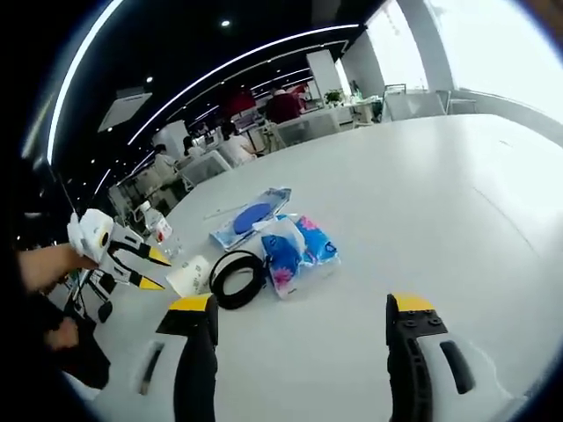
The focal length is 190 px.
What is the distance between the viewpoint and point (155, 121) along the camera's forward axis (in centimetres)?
310.8

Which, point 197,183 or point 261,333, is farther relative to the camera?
point 197,183

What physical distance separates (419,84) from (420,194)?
308.9 cm

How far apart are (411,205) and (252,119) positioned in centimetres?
338.7

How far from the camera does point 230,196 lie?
0.699 m

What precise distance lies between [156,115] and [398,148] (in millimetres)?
4781

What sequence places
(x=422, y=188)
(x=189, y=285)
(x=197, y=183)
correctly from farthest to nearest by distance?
(x=197, y=183) > (x=422, y=188) > (x=189, y=285)

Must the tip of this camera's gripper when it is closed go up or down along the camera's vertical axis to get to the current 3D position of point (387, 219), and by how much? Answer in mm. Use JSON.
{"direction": "up", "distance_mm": 47}

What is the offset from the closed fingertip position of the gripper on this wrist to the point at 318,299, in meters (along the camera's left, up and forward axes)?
(-0.019, -0.059, 0.104)

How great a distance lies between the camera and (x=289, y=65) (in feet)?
11.833

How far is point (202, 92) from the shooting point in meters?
3.272

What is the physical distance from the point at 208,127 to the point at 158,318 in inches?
150.54

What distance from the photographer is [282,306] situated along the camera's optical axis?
0.240m

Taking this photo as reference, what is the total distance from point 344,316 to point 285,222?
0.497 feet

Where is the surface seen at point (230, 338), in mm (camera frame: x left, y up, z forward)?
(93, -180, 214)

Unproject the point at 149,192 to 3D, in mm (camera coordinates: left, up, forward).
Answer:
(3061, 458, 3023)

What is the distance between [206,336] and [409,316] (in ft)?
0.311

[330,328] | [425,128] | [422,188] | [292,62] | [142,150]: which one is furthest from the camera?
[292,62]

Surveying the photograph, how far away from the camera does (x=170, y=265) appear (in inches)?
11.05

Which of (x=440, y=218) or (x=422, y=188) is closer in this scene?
(x=440, y=218)

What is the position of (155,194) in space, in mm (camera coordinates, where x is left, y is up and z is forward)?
(2839, 405, 2978)

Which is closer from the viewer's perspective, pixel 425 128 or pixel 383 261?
pixel 383 261

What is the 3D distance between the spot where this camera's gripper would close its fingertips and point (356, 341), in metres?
0.111

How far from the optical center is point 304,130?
1064mm

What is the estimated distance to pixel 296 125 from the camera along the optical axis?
3.450ft

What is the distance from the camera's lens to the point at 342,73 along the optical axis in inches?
132.77

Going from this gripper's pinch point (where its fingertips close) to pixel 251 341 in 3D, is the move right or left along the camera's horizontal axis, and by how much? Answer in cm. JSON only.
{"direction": "left", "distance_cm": 7.1}
